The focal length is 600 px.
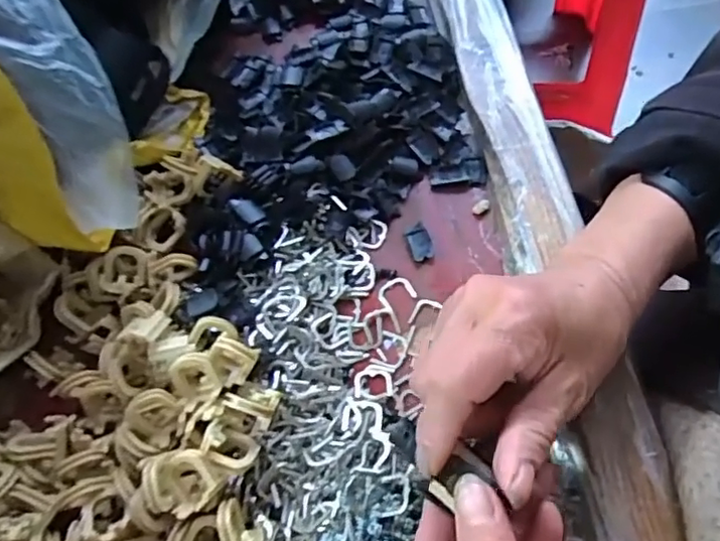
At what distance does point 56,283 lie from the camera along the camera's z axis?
1.137 feet

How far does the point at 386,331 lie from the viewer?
0.33m

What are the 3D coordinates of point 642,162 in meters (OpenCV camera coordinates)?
(0.135, -0.051, 0.272)

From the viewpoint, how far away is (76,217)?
311 millimetres

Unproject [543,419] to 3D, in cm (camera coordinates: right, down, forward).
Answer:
(6.8, 5.5, 21.9)

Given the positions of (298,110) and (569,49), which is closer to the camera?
(298,110)

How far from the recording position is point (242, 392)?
298mm

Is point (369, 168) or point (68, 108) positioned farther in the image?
point (369, 168)

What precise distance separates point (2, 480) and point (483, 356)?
0.749 feet

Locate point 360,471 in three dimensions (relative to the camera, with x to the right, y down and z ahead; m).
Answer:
(0.001, 0.094, 0.286)

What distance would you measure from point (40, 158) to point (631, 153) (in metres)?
0.28

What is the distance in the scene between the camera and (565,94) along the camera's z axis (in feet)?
3.38

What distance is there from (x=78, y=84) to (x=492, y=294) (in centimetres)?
20.8

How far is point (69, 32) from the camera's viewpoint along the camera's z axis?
11.07 inches

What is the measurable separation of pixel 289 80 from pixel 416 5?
0.384ft

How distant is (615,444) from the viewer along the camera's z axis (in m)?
0.28

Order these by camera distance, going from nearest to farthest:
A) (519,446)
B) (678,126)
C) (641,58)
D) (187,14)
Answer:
(519,446) → (678,126) → (187,14) → (641,58)

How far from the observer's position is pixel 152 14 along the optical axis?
39.9cm

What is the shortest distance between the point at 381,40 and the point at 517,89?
0.10 m

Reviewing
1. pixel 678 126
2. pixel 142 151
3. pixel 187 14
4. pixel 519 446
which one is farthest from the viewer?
pixel 187 14

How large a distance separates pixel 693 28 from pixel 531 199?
1.29 meters

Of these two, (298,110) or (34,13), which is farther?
(298,110)

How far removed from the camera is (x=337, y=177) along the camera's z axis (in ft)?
1.17
